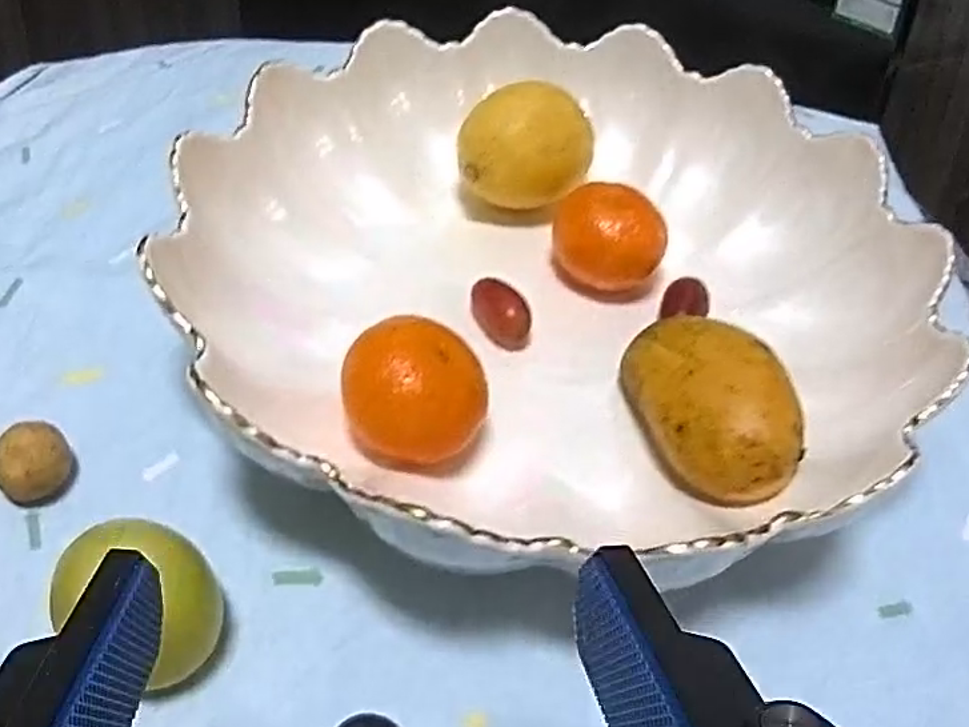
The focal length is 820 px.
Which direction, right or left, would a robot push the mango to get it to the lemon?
left
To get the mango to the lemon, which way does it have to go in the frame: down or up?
up
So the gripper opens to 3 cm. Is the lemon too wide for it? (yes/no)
yes
